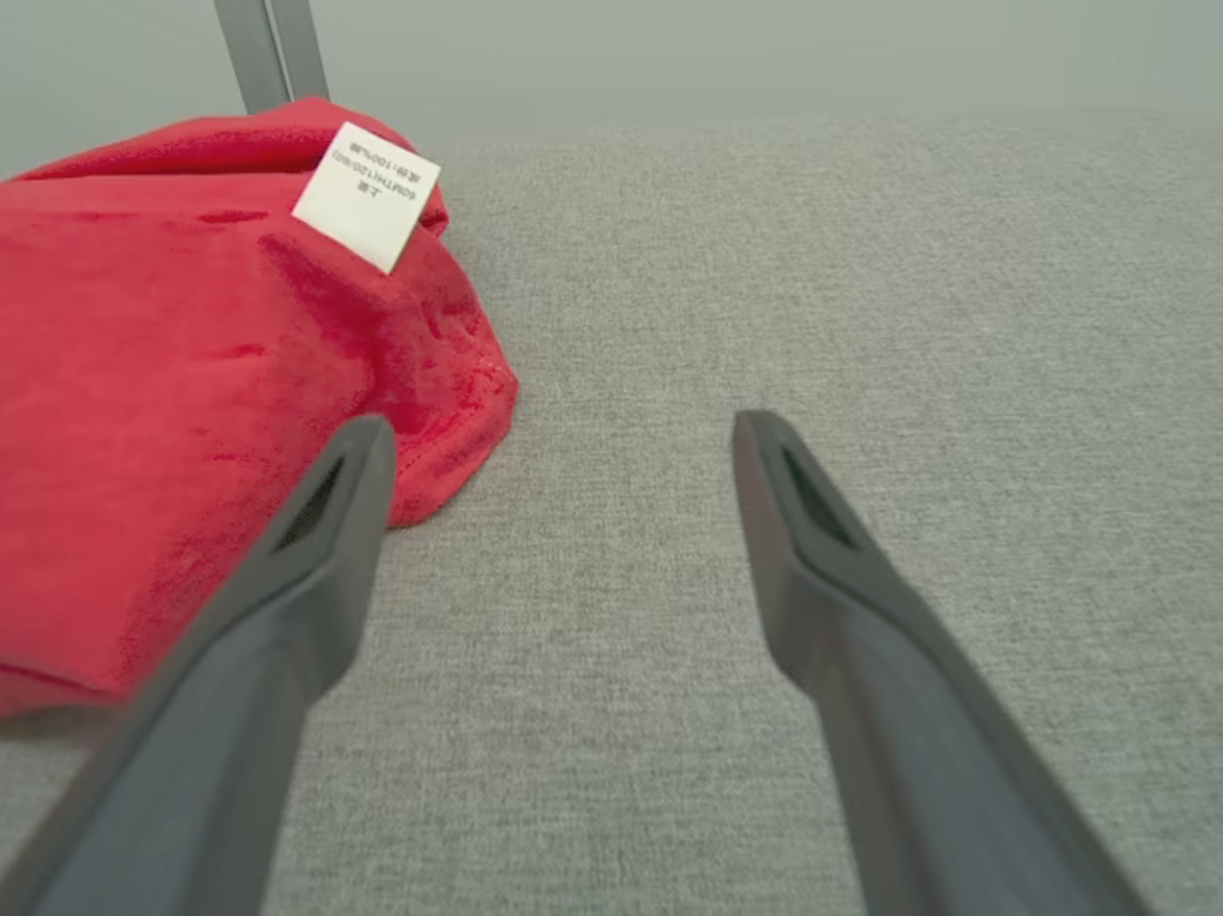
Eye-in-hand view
Q1. Does the small white printed care label near column 360, row 206 span more than 1 centimetre in width?
1. No 2. Yes
A1. 2

Q2. Please say which way the small white printed care label near column 360, row 206 must be moved horizontally for it to be centred in this photo.
1. right 2. left
A2. 1

